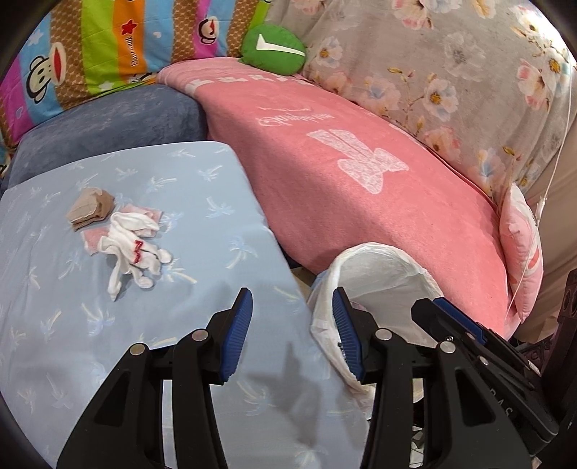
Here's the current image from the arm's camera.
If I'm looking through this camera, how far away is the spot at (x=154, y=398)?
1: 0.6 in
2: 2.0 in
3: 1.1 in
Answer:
2
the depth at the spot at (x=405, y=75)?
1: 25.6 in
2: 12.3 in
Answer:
1
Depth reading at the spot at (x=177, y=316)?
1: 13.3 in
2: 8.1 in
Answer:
2
